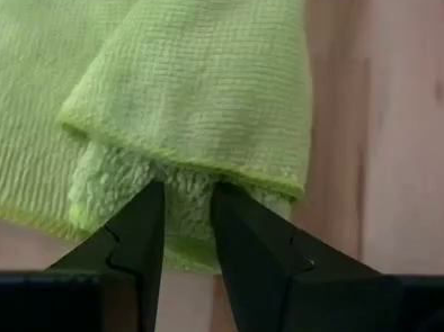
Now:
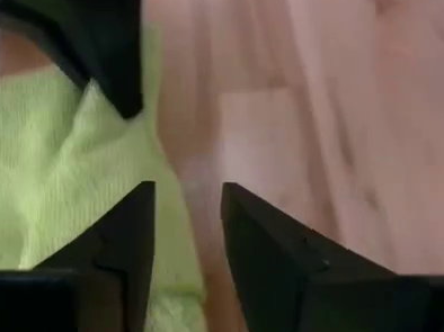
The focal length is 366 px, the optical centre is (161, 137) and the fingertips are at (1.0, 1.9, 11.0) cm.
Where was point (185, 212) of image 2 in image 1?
[309, 78]
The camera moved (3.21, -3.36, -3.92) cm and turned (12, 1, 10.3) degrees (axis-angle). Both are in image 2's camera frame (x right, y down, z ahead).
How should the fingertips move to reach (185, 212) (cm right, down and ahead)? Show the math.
Same point in image 1: (309, 78)
Lens distortion: small
Corrected for the turn = (309, 78) rotated by (-12, -1, -10.3) degrees = (293, 131)
Disparity in x = 293 - 185 = 108 px
Pixels from centre = 293 - 161 = 132 px
Depth = (focal length * move right - pixels from centre * move ahead) / disparity = (366 * 3.21 - 132 * (-3.92)) / 108 = (1174.86 - (-517.44)) / 108 = 1692.3 / 108 = 15.7 cm
Right of the camera = (x - centre x) * depth / focal length = (185 - 161) * 15.7 / 366 = 1.0 cm
Down from the camera = (y - centre y) * depth / focal length = (212 - 137) * 15.7 / 366 = 3.2 cm
From the fingertips = (right, down, depth) - fingertips = (1.0, 3.2, 15.7) - (1.0, 1.9, 11.0) = (0.0, 1.3, 4.7) cm
If I closed now, would that point be between the fingertips? no
